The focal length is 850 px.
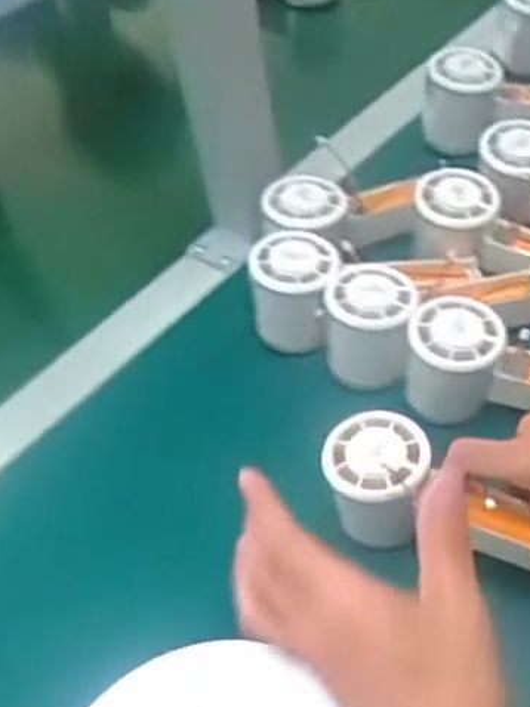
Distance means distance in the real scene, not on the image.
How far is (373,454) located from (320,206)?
0.685ft

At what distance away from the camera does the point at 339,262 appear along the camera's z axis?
1.814 ft

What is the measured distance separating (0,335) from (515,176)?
0.732 m

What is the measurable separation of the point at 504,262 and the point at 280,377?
0.171m

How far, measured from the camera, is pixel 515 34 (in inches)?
28.91

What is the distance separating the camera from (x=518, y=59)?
2.465 feet

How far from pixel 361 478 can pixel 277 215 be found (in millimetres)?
224

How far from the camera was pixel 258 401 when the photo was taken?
0.598m

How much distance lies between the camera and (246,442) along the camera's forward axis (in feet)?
1.974

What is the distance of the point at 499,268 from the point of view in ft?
1.913

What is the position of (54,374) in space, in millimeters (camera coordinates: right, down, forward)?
(-154, 21, 667)

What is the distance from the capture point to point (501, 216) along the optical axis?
23.22 inches

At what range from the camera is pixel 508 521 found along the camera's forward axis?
16.69 inches

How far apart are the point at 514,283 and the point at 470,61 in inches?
8.12

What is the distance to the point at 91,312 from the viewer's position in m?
1.150

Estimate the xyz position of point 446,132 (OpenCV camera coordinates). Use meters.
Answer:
(0.148, -0.171, 0.712)

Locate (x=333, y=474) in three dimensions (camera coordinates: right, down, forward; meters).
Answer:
(0.037, 0.065, 0.446)
